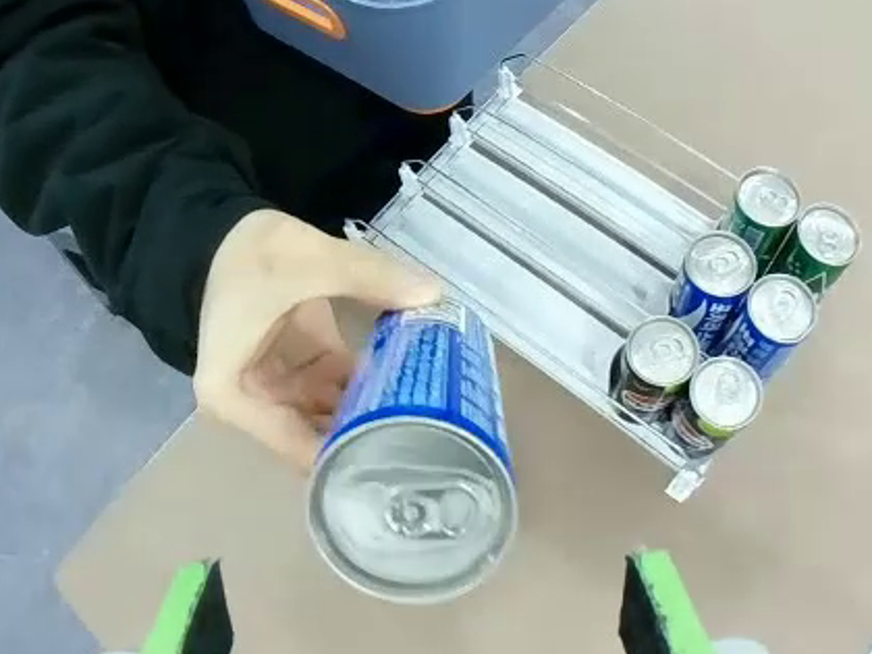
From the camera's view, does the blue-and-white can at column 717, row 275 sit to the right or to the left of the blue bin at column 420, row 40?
right
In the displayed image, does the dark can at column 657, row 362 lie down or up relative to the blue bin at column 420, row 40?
down
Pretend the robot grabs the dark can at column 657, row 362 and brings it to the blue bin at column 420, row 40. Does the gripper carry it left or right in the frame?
left
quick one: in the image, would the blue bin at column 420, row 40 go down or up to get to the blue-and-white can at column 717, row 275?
down
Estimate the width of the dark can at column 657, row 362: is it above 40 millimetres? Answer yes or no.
yes
